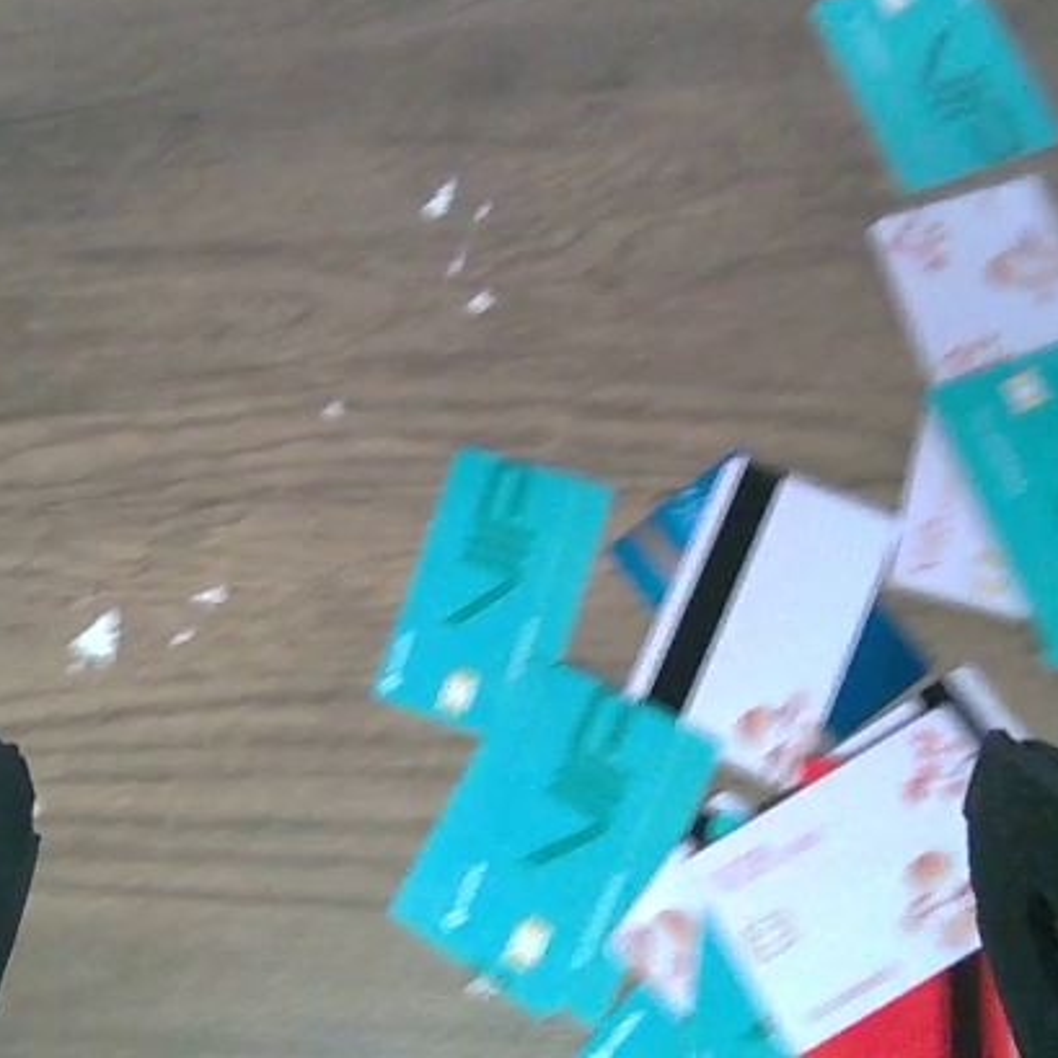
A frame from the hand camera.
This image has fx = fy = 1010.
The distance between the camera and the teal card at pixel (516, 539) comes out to 32.4 centimeters.
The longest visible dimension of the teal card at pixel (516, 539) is 8.6 centimeters.
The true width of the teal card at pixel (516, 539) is 5.3 centimeters.
